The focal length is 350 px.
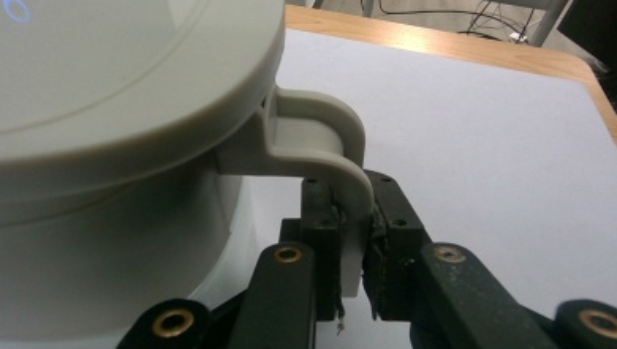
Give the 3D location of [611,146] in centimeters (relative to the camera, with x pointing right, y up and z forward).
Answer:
(19.6, 1.8, 21.7)

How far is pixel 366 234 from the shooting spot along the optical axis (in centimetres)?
8.9

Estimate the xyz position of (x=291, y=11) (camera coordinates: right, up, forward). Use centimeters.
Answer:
(-1.8, 17.6, 37.4)

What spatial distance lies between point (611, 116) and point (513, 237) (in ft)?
0.631

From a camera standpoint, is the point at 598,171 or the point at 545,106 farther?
the point at 545,106

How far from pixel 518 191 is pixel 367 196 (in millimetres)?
144

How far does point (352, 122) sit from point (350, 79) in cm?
17.2

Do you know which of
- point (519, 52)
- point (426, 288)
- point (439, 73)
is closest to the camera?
point (426, 288)

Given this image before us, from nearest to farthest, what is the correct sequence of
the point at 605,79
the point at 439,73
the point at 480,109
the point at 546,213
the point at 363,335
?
the point at 363,335, the point at 546,213, the point at 480,109, the point at 439,73, the point at 605,79

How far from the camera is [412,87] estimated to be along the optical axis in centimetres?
25.2

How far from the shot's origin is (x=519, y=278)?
0.497 ft

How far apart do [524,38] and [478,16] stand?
326 millimetres

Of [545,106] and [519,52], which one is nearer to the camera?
[545,106]

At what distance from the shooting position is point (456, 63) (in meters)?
0.279

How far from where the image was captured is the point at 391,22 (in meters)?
0.367

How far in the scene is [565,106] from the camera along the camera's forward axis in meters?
0.245

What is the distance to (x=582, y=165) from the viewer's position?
0.669ft

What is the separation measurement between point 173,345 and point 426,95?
236 millimetres

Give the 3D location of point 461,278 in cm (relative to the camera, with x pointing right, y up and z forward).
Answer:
(2.9, -2.0, 6.3)

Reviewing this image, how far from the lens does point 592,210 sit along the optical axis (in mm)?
180

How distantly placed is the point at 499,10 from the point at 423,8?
0.417 metres

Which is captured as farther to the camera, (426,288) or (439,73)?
(439,73)

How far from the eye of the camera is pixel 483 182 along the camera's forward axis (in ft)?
0.626
